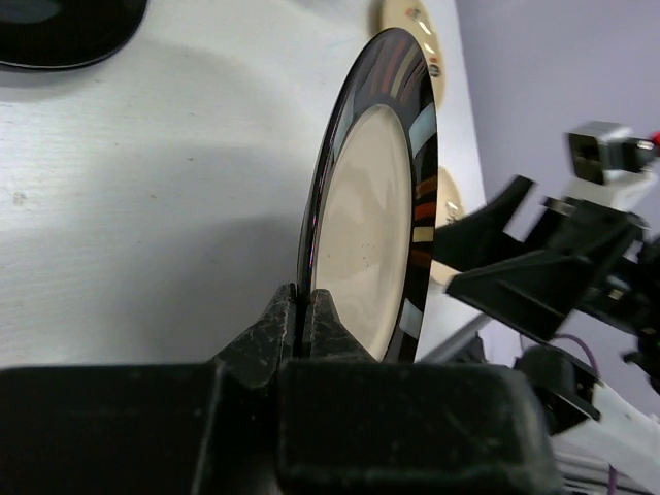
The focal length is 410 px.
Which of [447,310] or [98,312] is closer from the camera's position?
[98,312]

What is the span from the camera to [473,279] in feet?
0.88

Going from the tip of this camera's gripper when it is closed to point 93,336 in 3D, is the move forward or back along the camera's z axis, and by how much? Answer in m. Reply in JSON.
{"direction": "forward", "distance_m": 0.057}

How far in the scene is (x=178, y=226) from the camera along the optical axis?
9.78 inches

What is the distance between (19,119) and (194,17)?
0.14m

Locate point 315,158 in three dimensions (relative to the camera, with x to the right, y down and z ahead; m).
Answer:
(-0.006, -0.081, 0.351)

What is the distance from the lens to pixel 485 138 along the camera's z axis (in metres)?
0.72

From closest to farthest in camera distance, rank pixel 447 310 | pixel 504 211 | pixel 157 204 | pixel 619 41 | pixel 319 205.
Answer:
pixel 319 205 → pixel 157 204 → pixel 504 211 → pixel 447 310 → pixel 619 41

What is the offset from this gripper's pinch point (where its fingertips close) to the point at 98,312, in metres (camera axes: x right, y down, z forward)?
(-0.111, 0.015, 0.060)

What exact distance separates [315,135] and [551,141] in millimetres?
492

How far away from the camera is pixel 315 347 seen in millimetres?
89

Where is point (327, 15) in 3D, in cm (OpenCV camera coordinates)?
(0.5, -22.5, 38.3)

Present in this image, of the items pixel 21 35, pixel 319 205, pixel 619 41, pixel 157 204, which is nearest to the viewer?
pixel 319 205

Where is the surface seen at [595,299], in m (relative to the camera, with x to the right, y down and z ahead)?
(0.208, 0.037, 0.304)

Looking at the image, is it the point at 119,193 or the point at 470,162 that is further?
the point at 470,162

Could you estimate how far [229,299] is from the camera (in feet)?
0.89

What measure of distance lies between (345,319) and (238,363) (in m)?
0.14

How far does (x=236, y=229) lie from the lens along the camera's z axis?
0.28 metres

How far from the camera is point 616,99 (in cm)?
59.4

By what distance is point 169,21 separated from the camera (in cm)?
25.5

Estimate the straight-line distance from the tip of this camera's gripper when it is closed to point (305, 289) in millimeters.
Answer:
21

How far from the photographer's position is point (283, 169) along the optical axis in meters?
0.32

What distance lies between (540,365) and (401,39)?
0.39m

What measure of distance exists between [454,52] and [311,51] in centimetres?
37.3

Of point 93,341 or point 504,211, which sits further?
point 504,211

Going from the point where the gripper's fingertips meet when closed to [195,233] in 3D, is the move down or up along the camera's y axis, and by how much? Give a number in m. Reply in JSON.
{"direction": "up", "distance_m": 0.028}

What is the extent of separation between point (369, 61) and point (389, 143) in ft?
0.25
